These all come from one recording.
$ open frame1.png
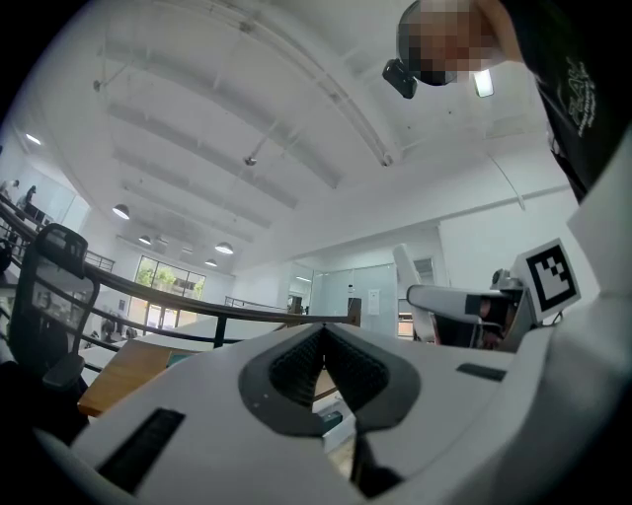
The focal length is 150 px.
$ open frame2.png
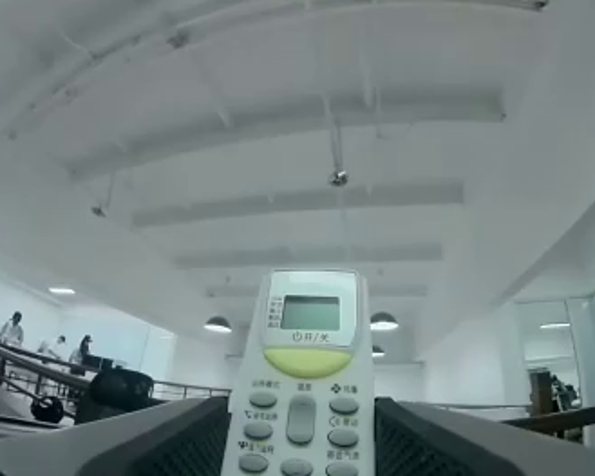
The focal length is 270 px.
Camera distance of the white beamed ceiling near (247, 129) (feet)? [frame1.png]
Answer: about 7.1 ft
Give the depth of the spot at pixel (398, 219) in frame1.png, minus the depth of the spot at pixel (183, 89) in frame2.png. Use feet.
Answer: -2.1 ft
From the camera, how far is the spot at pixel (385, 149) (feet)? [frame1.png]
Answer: about 6.8 ft
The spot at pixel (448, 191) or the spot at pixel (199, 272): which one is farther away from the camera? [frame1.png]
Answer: the spot at pixel (199, 272)
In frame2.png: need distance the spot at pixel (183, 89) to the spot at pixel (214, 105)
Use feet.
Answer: about 1.2 ft
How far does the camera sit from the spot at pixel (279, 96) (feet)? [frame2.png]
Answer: about 9.0 ft
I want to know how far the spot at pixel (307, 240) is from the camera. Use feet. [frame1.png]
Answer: about 10.9 ft
